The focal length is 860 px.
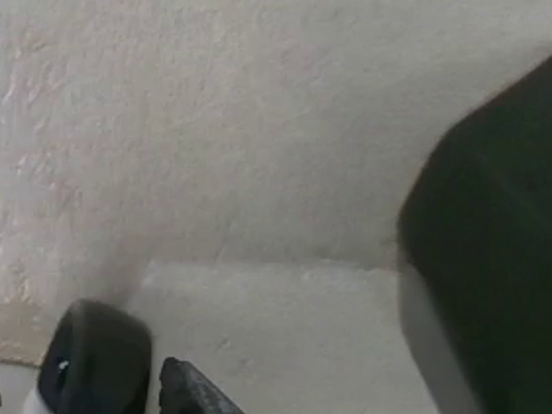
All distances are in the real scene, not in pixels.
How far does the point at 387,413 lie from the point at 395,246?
0.135 ft

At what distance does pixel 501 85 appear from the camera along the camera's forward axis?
0.163m

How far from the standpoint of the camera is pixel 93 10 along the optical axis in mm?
148

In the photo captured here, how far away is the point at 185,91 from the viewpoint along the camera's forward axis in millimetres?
157

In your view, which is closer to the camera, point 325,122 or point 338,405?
point 325,122

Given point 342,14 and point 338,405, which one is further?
point 338,405

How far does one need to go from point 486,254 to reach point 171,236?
0.058m

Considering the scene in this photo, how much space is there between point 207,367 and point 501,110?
0.076 meters

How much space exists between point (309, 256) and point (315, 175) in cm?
1.7

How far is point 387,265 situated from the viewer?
0.177 metres

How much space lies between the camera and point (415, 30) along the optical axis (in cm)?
15.7

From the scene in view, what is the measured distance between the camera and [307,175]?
0.546 feet

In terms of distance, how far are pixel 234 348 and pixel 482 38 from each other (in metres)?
0.075

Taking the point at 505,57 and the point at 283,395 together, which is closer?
the point at 505,57

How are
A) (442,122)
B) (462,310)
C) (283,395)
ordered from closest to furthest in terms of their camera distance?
(462,310), (442,122), (283,395)

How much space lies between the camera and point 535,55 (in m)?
0.162

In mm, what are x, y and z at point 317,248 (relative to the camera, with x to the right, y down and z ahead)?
(7, 8, 173)

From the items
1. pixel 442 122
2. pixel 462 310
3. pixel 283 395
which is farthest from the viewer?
pixel 283 395

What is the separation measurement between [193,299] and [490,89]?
67mm

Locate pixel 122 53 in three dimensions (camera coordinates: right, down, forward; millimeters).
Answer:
(-27, -27, 152)

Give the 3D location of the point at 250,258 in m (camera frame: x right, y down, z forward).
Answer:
(-0.006, 0.010, 0.173)

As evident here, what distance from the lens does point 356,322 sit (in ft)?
0.595

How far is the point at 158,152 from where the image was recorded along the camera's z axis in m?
0.161
